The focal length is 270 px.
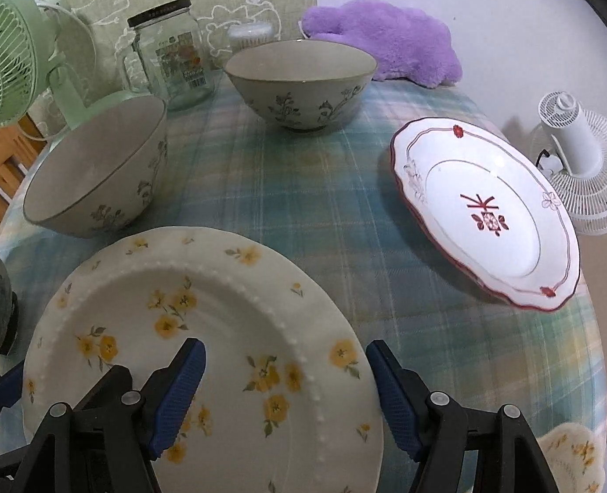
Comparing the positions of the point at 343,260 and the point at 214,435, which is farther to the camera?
the point at 343,260

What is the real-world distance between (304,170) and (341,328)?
0.443ft

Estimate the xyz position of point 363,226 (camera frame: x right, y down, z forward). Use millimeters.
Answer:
(39, -14, 175)

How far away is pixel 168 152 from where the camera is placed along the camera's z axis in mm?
227

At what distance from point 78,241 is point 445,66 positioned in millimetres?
473

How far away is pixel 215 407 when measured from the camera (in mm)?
109

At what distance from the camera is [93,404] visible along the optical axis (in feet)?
0.253

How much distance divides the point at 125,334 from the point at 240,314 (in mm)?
74

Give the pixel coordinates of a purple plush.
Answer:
(388, 43)

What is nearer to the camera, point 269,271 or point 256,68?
point 269,271

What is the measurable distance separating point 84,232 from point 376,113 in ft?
0.908

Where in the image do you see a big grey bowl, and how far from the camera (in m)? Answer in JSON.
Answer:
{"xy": [102, 170], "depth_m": 0.173}

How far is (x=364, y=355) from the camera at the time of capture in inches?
3.94

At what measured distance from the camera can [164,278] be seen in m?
0.126

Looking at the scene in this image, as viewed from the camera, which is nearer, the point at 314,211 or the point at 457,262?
the point at 457,262

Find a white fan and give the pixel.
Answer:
[586, 162]

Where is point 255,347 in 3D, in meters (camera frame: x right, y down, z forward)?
(-0.022, 0.046, 0.116)

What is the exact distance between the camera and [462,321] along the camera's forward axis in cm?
13.9

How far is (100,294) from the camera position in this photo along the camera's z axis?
0.118 metres

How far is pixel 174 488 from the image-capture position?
0.083 m

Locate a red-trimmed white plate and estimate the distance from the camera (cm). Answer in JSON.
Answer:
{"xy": [485, 219], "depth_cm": 17.3}
